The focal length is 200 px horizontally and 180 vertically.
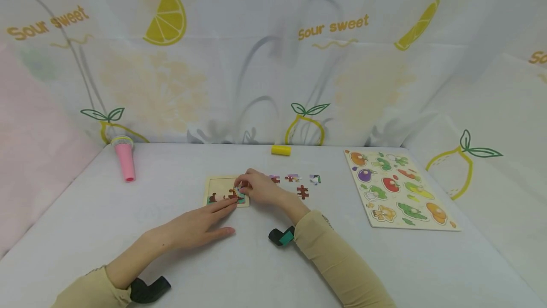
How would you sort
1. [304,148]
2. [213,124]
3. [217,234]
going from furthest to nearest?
[304,148] → [213,124] → [217,234]

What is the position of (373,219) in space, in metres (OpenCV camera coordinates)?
(0.220, 0.170, 0.469)

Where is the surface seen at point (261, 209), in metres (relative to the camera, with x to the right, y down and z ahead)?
(-0.041, 0.144, 0.472)

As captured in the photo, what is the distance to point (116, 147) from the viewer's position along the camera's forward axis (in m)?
0.544

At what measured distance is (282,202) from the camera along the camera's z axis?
0.413 meters

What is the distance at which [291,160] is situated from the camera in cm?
60.8

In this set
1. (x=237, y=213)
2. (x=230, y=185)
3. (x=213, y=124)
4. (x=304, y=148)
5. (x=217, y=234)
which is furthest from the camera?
(x=304, y=148)

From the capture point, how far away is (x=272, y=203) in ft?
1.393

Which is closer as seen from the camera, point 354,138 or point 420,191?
point 420,191

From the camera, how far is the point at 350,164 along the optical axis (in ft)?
1.986

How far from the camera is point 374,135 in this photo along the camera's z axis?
67.3 cm

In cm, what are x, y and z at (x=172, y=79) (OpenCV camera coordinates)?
(-25.9, -20.1, 49.0)

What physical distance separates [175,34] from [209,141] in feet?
1.032

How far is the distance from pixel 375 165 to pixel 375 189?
0.102m

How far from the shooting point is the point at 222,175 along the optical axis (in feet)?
1.758

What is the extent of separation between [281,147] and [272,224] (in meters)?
0.265

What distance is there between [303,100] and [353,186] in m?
0.298

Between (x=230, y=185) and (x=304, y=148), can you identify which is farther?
(x=304, y=148)

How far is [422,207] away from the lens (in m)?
0.502

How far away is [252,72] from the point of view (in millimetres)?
503

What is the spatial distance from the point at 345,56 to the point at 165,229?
55.9 cm

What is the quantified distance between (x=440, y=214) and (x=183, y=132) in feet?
2.382
